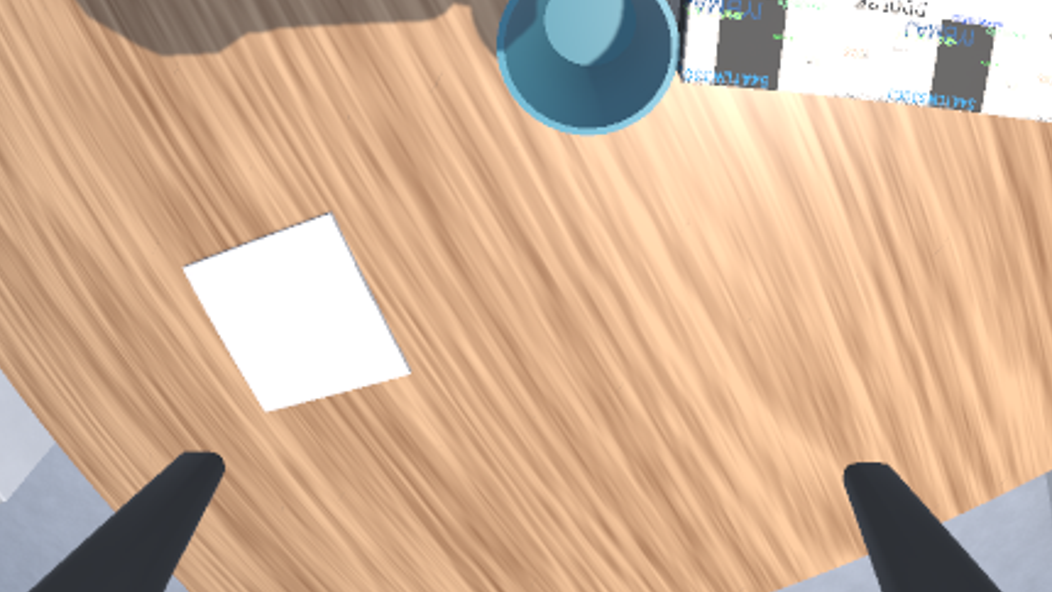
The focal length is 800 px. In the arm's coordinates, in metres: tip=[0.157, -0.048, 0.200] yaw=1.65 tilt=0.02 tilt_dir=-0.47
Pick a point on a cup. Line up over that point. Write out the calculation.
Cup: pixel (588, 45)
Spot straight below the gripper: (577, 78)
Gap right in the picture: about 0.005 m
Gap up in the picture: about 0.012 m
Picture right, in the arm's axes = (cos(yaw), sin(yaw)) = (cos(1.65), sin(1.65)) = (-0.079, 0.997)
Picture up, in the arm's axes = (-sin(yaw), cos(yaw)) = (-0.997, -0.079)
Move = gap right * picture right + gap up * picture up = 0.005 * (-0.079, 0.997) + 0.012 * (-0.997, -0.079) = (-0.012, 0.004) m
Target = tip + move = (0.157, -0.048) + (-0.012, 0.004) = (0.145, -0.044) m
Length of the move = sqrt((-0.012)^2 + 0.004^2) = 0.013 m
Lined up before moving (within 0.02 m)? 0.013 < 0.02, so yes
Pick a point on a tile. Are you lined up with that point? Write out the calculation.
Tile: pixel (297, 314)
Spot straight below the gripper: (577, 78)
Gap right in the picture: about -0.165 m
Gap up in the picture: about -0.139 m
Picture right, in the arm's axes = (cos(yaw), sin(yaw)) = (cos(1.65), sin(1.65)) = (-0.079, 0.997)
Picture up, in the arm's axes = (-sin(yaw), cos(yaw)) = (-0.997, -0.079)
Move = gap right * picture right + gap up * picture up = -0.165 * (-0.079, 0.997) + (-0.139) * (-0.997, -0.079) = (0.152, -0.154) m
Target = tip + move = (0.157, -0.048) + (0.152, -0.154) = (0.309, -0.202) m
Length of the move = sqrt(0.152^2 + (-0.154)^2) = 0.216 m
Lined up (within 0.02 m)? 0.216 >= 0.02, so no
